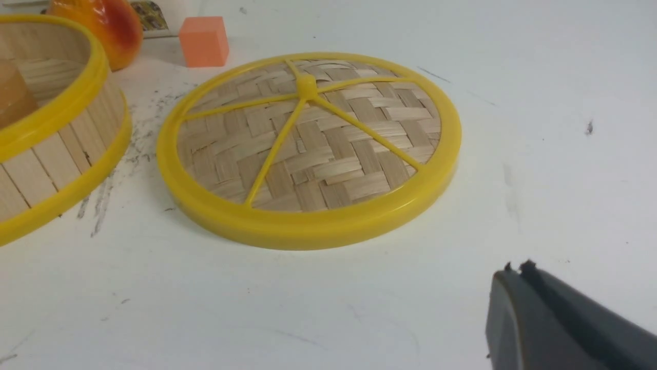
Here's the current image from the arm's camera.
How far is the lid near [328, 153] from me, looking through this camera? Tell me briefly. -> 312 millimetres or so.
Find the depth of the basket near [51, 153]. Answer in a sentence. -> Its depth is about 301 millimetres.
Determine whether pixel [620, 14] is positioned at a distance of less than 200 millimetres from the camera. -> No.
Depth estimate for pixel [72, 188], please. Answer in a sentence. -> It's 323 millimetres away.
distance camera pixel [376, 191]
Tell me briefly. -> 291 millimetres from the camera.
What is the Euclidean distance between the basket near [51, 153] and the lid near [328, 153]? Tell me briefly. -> ~179 millimetres
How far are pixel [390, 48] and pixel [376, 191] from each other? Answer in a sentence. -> I get 231 millimetres.
